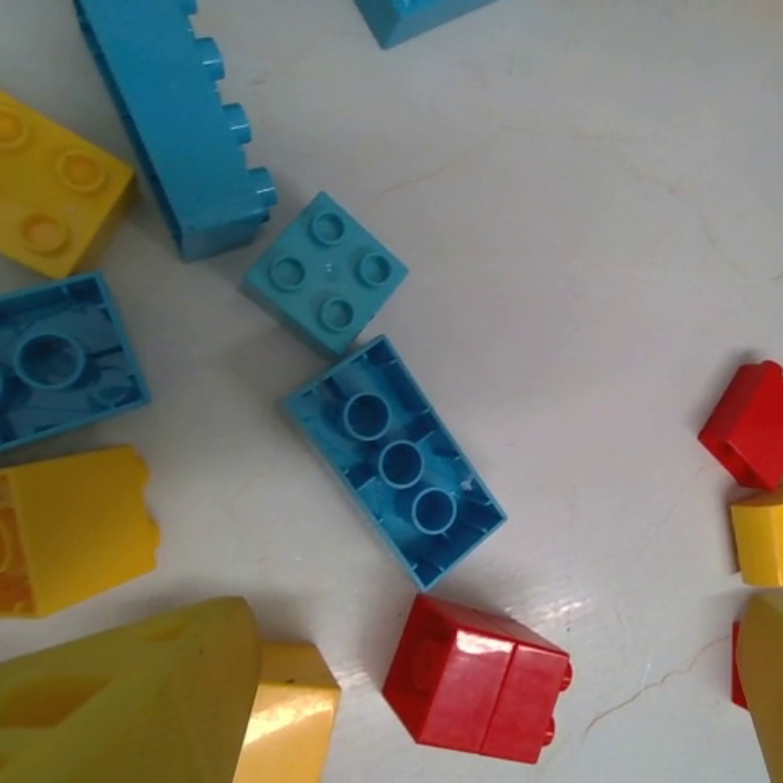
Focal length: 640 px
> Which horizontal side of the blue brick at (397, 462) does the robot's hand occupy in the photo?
Right
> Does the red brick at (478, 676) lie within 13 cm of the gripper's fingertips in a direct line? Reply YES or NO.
YES
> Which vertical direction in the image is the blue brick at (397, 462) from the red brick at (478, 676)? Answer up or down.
Up
